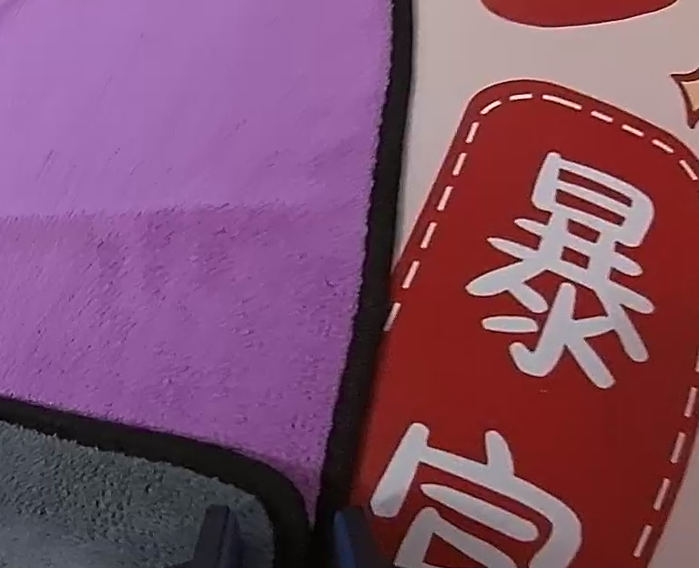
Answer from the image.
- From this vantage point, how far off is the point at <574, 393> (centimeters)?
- Roughly 13.9 cm
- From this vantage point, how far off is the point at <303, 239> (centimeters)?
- Roughly 16.1 cm
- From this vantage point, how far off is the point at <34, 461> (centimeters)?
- Roughly 13.5 cm
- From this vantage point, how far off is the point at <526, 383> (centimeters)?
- Roughly 14.1 cm
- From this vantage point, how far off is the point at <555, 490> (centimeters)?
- Roughly 13.0 cm
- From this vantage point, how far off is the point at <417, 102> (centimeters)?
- Roughly 17.9 cm
